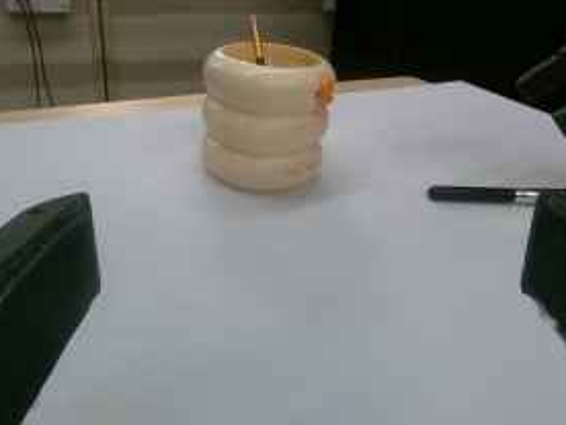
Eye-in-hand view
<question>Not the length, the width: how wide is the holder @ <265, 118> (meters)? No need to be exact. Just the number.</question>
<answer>0.10</answer>
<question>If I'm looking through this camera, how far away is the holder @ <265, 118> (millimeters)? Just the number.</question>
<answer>321</answer>
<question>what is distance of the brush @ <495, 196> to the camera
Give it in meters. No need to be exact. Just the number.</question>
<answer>0.37</answer>
